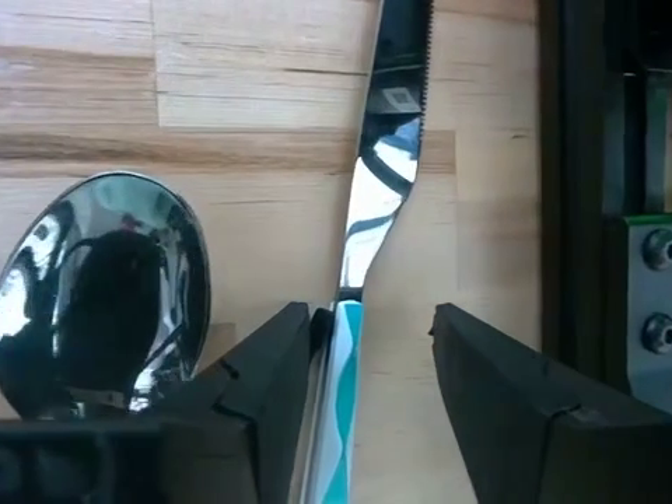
Is the spoon at [102, 296] in the direction the gripper goes when it moves right in the camera image?
=> no
If you pan a magnifier downward starting at the photo's top edge, which of the spoon at [102, 296] or the teal-handled knife at [380, 184] does it pass over first?
=> the teal-handled knife
Cutting away the image from the top down, is the teal-handled knife at [380, 184] gone before the spoon at [102, 296]?
=> yes
Someone told to hand over the left one of the spoon at [102, 296] and the teal-handled knife at [380, 184], as seen in this photo, gives the spoon at [102, 296]. Was that wrong?
=> no
